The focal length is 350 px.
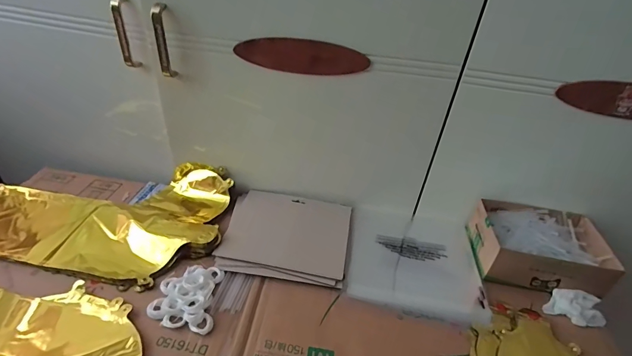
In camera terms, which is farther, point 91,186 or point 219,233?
point 91,186

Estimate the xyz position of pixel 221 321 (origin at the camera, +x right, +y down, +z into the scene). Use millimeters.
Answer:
(-126, 191, 471)

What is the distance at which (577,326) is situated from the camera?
20.26 inches

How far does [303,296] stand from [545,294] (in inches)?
14.90

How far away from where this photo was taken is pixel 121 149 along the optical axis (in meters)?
0.930

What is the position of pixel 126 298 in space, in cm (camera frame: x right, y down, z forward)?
(-25.9, 16.5, 48.5)

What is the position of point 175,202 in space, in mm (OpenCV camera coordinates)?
(-261, 46, 657)

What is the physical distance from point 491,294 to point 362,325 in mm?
222

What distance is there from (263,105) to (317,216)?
0.757 feet

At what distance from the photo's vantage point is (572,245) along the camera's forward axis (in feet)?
1.923

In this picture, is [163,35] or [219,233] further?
[219,233]

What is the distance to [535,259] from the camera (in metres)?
0.534

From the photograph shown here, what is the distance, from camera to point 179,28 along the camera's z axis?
53.1 cm

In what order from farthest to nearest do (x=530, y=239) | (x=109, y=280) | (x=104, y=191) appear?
(x=104, y=191) → (x=530, y=239) → (x=109, y=280)

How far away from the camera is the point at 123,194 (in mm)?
657

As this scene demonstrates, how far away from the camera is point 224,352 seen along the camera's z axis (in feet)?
1.447

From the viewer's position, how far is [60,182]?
0.679 meters

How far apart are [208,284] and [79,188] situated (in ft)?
1.201

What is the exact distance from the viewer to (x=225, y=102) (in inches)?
25.20

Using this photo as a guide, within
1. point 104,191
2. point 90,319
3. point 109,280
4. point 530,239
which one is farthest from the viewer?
point 104,191

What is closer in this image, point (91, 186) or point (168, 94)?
point (168, 94)

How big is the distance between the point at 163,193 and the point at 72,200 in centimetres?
15.5

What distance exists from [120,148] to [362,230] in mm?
669
